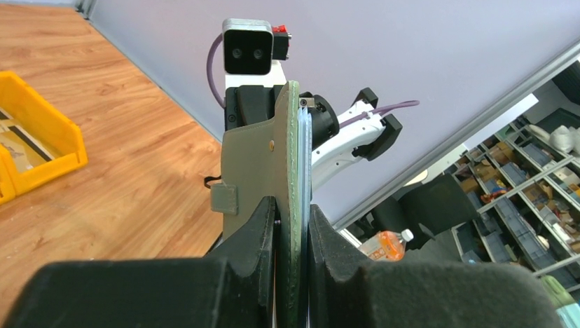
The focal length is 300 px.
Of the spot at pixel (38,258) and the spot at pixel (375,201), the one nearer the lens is the spot at pixel (38,258).
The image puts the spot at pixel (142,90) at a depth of 32 inches.
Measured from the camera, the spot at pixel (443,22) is 28 inches away.
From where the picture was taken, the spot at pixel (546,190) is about 169 inches away.
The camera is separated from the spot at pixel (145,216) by 23 inches.
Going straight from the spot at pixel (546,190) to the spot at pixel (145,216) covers 216 inches.
